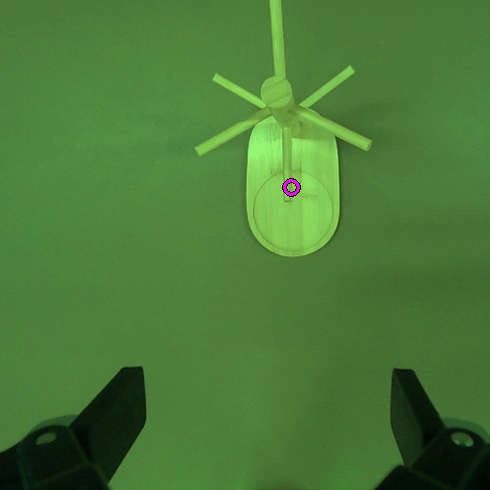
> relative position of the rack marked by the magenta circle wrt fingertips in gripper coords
Relative to the gripper's fingertips, the rack marked by the magenta circle is positioned 7mm right, 88mm up and 298mm forward.
